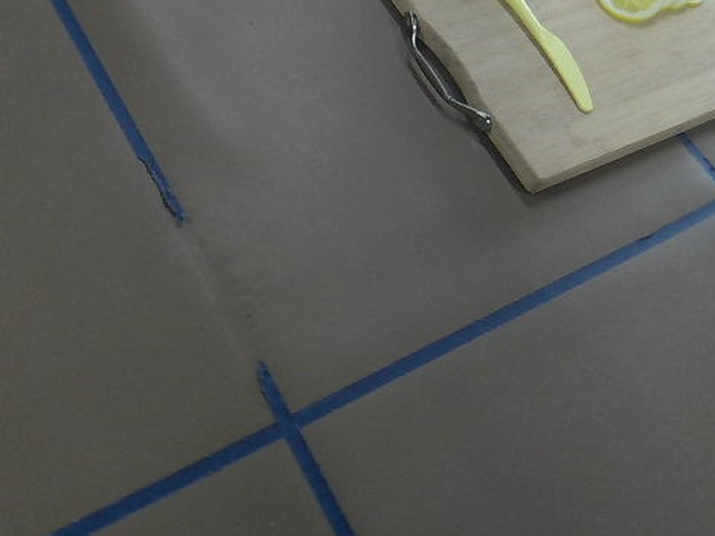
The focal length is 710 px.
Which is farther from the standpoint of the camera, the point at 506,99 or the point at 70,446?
the point at 506,99

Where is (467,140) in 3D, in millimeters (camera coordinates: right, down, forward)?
(80, -93, 528)

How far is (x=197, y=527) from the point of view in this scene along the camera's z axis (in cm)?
36.5

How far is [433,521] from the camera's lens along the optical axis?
39.6 cm

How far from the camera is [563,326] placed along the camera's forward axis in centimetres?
47.7

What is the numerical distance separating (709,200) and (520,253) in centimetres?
18.1

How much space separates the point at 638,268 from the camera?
0.514 m

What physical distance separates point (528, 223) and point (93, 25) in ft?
1.097

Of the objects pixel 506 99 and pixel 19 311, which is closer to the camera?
pixel 19 311

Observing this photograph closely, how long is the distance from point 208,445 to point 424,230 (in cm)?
20.3

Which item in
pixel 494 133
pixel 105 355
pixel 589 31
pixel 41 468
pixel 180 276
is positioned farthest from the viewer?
pixel 589 31

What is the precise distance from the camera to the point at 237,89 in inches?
19.79

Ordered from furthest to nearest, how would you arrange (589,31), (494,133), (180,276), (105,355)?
(589,31) → (494,133) → (180,276) → (105,355)

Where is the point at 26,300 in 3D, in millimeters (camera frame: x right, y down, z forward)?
(-188, 19, 399)

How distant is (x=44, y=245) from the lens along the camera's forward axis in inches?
16.42

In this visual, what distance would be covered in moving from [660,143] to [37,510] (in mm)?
515

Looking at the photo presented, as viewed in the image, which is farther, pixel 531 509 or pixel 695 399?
pixel 695 399

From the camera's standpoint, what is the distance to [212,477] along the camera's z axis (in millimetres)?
378

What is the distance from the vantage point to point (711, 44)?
24.27 inches

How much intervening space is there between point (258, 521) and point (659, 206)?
1.243ft

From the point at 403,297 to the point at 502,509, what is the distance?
0.466 feet

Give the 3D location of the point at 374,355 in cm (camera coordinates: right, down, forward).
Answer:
(1.0, 5.4, 43.4)

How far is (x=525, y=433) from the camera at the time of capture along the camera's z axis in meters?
0.434
